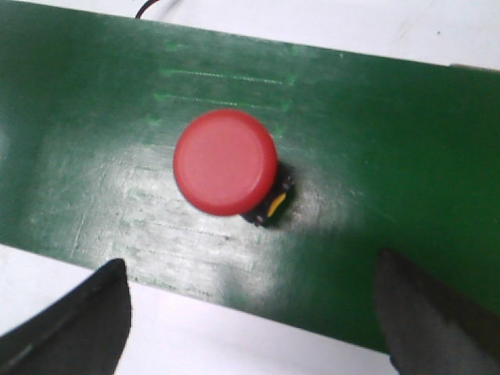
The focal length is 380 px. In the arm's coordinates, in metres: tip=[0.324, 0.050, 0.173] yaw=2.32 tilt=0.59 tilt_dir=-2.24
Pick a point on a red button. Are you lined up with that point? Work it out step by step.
Red button: pixel (224, 155)
Where the gripper would land: (273, 276)
Error right in the picture ≈ -0.012 m
Error up in the picture ≈ 0.044 m
Picture right, in the arm's axes = (cos(yaw), sin(yaw)) = (cos(2.32), sin(2.32)) = (-0.681, 0.732)
Picture up, in the arm's axes = (-sin(yaw), cos(yaw)) = (-0.732, -0.681)
Move = error right × picture right + error up × picture up = -0.012 × (-0.681, 0.732) + 0.044 × (-0.732, -0.681) = (-0.024, -0.039) m
Target = tip + move = (0.324, 0.050) + (-0.024, -0.039) = (0.300, 0.011) m
Distance to move = √((-0.024)² + (-0.039)²) = 0.046 m
Lined up (within 0.02 m)? 0.046 ≥ 0.02, so no
